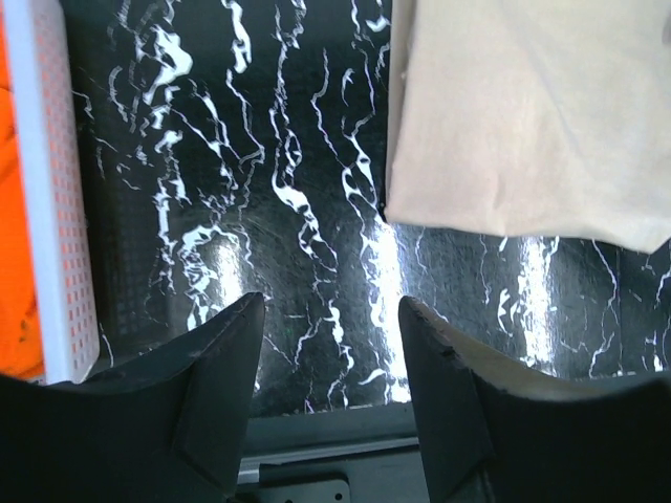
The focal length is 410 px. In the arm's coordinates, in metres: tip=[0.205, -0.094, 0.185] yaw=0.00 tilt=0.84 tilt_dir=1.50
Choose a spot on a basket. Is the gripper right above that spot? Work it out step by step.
Basket: pixel (34, 21)
Going straight down, the gripper lands at: (317, 273)
Gap right in the picture ≈ -0.151 m
Gap up in the picture ≈ 0.137 m
Picture right, in the arm's axes = (cos(yaw), sin(yaw)) = (cos(0.00), sin(0.00)) = (1.000, 0.000)
Picture up, in the arm's axes = (-sin(yaw), cos(yaw)) = (0.000, 1.000)
Move = gap right × picture right + gap up × picture up = -0.151 × (1.000, 0.000) + 0.137 × (0.000, 1.000) = (-0.151, 0.137) m
Goal = tip + move = (0.205, -0.094) + (-0.151, 0.137) = (0.054, 0.043) m
Length of the move = √((-0.151)² + 0.137²) = 0.204 m
Lined up (within 0.02 m)? 0.204 ≥ 0.02, so no
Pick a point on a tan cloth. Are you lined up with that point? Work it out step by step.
Tan cloth: pixel (529, 105)
Going straight down, the gripper lands at: (317, 273)
Gap right in the picture ≈ 0.157 m
Gap up in the picture ≈ 0.129 m
Picture right, in the arm's axes = (cos(yaw), sin(yaw)) = (cos(0.00), sin(0.00)) = (1.000, 0.000)
Picture up, in the arm's axes = (-sin(yaw), cos(yaw)) = (0.000, 1.000)
Move = gap right × picture right + gap up × picture up = 0.157 × (1.000, 0.000) + 0.129 × (0.000, 1.000) = (0.157, 0.129) m
Goal = tip + move = (0.205, -0.094) + (0.157, 0.129) = (0.362, 0.035) m
Length of the move = √(0.157² + 0.129²) = 0.203 m
Lined up (within 0.02 m)? 0.203 ≥ 0.02, so no
